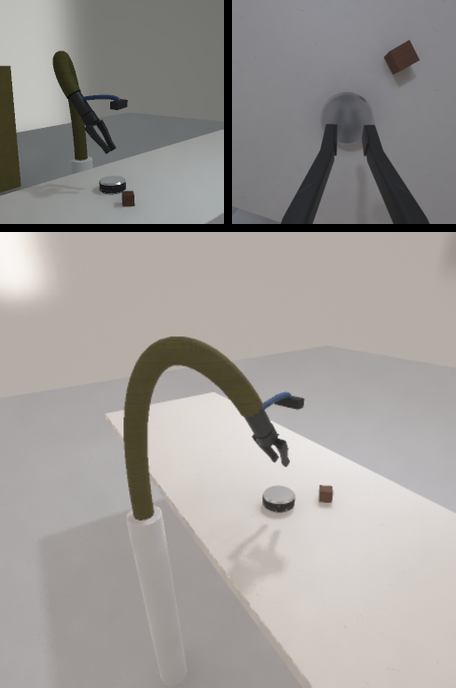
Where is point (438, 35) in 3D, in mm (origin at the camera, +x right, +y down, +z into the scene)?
(161, -131, 249)

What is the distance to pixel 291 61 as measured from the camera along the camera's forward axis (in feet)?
0.840

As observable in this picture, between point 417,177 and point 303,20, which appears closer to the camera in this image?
point 303,20

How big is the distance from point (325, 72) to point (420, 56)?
6.53 inches

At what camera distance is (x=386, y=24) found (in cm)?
24.8

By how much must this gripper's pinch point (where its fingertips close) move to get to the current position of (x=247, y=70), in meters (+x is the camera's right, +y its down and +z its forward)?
(-0.175, -0.091, 0.123)

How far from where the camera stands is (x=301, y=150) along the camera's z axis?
10.70 inches

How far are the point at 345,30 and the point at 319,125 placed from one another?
17.1cm

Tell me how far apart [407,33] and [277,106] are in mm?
258

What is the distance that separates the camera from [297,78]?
0.259 metres

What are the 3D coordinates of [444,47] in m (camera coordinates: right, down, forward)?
(0.171, -0.110, 0.251)

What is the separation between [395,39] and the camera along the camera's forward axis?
0.822 feet

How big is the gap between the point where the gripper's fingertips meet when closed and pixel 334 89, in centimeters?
13.8

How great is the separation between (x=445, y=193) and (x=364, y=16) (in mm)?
352

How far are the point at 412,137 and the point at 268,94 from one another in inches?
10.70

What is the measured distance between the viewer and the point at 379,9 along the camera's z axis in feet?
0.807

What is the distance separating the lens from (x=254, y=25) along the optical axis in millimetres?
251

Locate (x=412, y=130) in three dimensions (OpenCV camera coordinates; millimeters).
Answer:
(125, 33, 266)

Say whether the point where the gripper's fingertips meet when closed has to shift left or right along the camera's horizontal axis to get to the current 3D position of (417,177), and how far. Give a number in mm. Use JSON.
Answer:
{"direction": "right", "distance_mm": 131}

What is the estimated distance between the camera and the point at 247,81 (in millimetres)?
260

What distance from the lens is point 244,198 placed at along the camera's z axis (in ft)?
0.926

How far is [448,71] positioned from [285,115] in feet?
0.977
